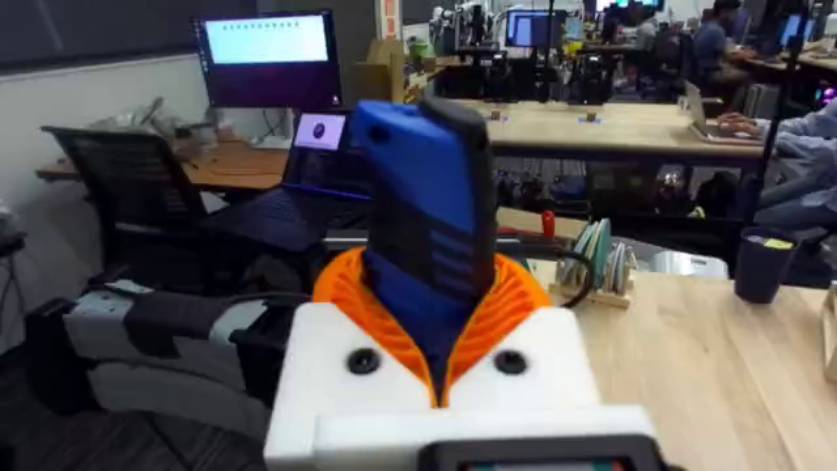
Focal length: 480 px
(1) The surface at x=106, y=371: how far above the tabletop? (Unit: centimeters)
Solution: about 12.1cm
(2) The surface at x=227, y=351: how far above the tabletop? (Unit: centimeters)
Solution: about 17.3cm
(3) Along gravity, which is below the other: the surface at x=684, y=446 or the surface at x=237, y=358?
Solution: the surface at x=684, y=446
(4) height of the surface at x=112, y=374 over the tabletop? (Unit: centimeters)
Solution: about 11.9cm
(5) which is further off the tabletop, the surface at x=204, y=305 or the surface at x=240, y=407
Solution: the surface at x=204, y=305
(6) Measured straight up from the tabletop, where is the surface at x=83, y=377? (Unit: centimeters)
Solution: about 10.9cm
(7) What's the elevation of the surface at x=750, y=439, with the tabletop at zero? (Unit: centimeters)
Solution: about 0.0cm
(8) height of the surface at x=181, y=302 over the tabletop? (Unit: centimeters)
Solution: about 18.9cm
